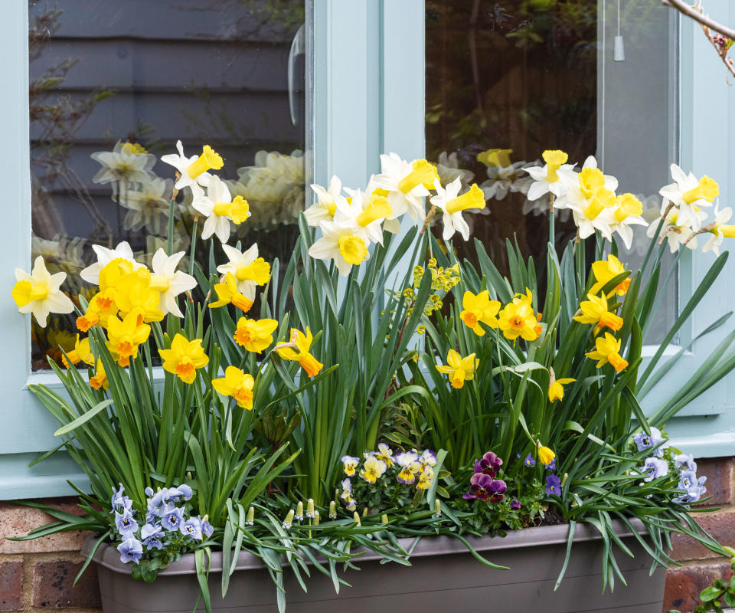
Measured end to end, the planter rim is approximately 2 ft.
The planter rim is at a depth of 4 ft.
The white daffodil at (40, 293) appears at a camera distance of 4 ft.
